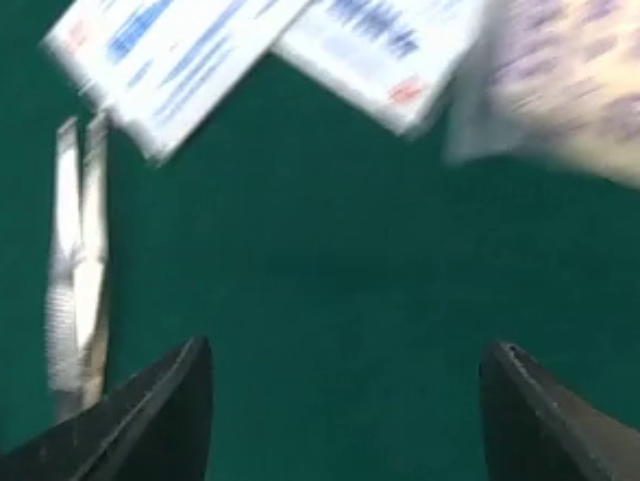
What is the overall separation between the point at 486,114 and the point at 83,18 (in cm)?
11.3

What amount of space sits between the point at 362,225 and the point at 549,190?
0.164 feet

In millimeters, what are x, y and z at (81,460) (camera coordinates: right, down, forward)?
(-25, 24, 92)

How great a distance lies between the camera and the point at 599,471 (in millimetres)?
86

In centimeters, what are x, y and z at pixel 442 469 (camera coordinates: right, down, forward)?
(3.5, 6.4, 23.7)

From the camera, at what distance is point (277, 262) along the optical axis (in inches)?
9.38

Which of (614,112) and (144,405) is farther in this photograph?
(614,112)

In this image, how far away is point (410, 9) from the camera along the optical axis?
0.720 ft

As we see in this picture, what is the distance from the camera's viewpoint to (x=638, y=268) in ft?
0.716

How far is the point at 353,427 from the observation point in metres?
0.241

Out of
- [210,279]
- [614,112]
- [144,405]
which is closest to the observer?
[144,405]

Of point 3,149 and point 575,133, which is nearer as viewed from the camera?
point 575,133

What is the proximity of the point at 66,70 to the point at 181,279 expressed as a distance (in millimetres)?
67

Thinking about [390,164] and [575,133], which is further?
[390,164]

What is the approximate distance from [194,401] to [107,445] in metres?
0.036

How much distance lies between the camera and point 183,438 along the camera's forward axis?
0.407ft

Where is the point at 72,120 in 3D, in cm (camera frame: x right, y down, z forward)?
(-6.9, -3.4, 24.5)

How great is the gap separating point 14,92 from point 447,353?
0.468ft

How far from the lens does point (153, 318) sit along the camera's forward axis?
0.249 m

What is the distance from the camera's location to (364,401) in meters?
0.239

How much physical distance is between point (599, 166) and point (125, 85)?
0.420ft

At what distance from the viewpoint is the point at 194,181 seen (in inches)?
9.45

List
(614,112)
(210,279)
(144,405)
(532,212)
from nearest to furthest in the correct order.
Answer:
(144,405) → (614,112) → (532,212) → (210,279)
